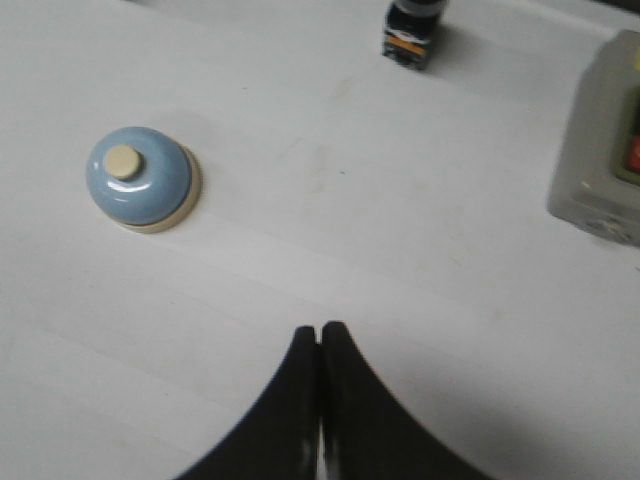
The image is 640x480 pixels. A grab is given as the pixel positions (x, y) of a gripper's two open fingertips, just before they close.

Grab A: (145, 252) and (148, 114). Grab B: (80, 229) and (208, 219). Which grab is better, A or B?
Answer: A

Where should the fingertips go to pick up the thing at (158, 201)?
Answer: [[101, 233], [191, 133]]

